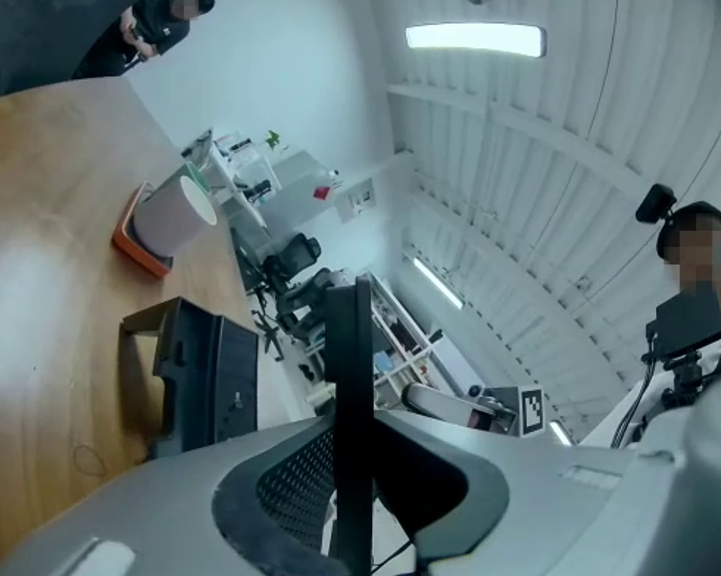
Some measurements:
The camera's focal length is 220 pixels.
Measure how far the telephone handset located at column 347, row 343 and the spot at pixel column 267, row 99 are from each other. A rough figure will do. About 8 feet.
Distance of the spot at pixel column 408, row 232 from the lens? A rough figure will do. Its depth is about 13 feet.
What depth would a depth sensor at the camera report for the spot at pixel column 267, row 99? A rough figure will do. Looks like 5 feet.
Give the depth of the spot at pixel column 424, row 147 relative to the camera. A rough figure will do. Somewhere near 8 feet.
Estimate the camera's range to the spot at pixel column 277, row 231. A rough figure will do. Roughly 7 feet.
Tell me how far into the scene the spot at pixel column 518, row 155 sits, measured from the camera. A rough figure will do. The spot at pixel column 518, row 155 sits about 5 feet away.
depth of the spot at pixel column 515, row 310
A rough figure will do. Maybe 8 feet.
